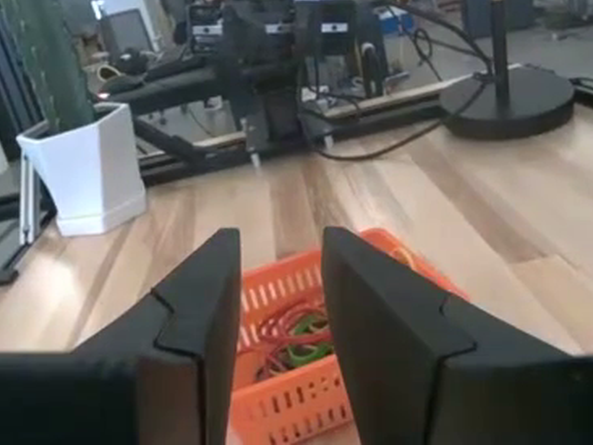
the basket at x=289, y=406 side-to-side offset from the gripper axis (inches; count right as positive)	0.7
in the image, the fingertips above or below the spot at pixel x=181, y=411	above
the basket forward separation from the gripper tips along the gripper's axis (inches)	4.4
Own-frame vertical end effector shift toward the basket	down
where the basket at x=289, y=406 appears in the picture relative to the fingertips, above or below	below
